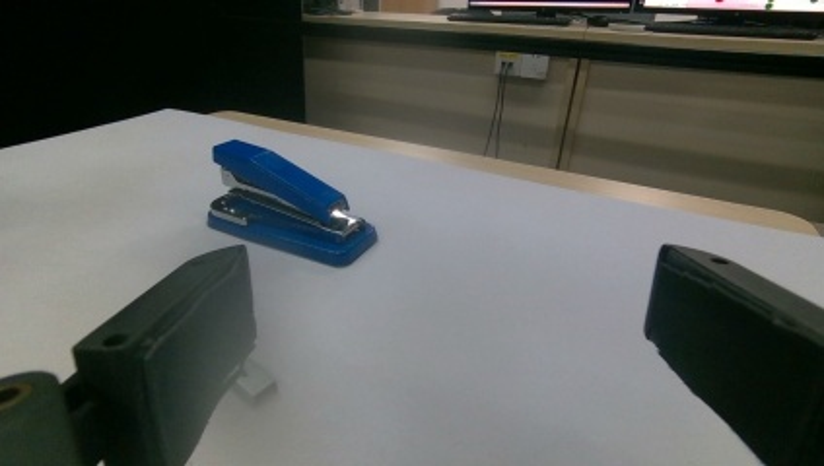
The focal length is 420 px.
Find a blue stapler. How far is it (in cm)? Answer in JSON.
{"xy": [282, 208], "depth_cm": 30.8}
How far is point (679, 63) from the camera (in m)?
1.22
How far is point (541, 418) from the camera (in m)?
0.19
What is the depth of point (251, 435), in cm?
17.7
